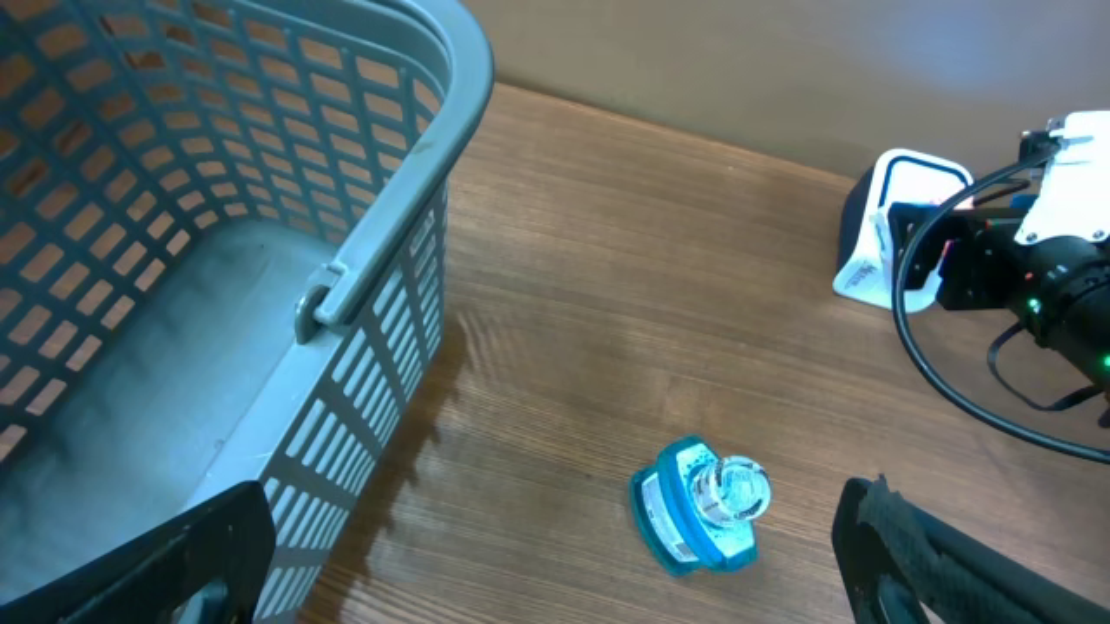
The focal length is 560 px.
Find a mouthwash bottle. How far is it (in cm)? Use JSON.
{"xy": [699, 493], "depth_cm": 29.9}
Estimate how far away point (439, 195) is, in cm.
29.1
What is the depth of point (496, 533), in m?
0.424
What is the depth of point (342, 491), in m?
0.329
